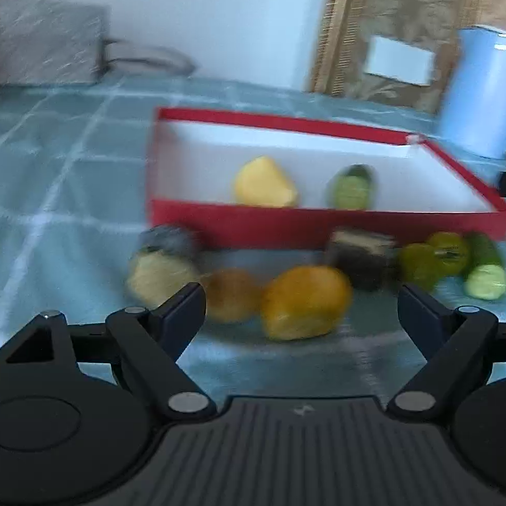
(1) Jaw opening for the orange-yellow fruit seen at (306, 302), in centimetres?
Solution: 4.7 cm
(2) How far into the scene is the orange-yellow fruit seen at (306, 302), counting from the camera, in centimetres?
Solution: 18.2 cm
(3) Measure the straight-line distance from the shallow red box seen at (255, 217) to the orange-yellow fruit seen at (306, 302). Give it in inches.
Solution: 2.7 in
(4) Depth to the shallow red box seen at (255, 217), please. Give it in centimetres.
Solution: 23.1 cm
